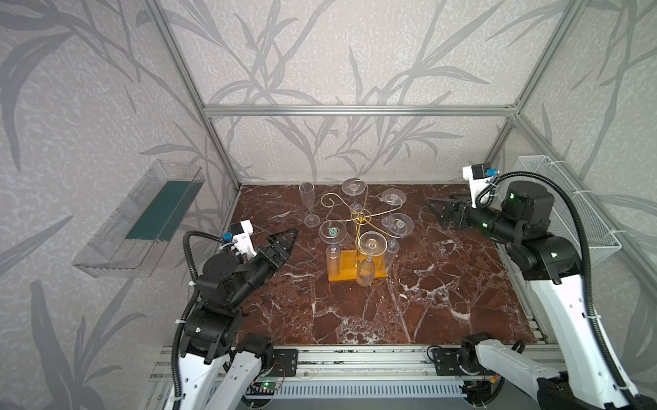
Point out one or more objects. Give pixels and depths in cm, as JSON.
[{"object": "green circuit board", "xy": [266, 385], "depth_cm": 71.5}]
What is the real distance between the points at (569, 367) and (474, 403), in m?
0.406
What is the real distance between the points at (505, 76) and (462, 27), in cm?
24.7
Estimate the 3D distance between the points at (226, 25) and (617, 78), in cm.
108.6
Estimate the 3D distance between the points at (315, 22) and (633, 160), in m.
0.917
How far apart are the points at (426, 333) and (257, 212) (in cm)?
82.0
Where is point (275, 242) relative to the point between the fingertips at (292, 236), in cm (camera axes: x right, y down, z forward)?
-1.7, 0.2, -9.2
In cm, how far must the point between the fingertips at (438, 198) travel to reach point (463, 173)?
10.5
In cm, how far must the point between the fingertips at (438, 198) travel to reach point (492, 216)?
14.5
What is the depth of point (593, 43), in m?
0.696
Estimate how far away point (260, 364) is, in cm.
64.7
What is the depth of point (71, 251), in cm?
52.8
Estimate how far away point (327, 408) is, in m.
0.689
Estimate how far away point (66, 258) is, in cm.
51.7
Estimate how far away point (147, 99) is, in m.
0.729
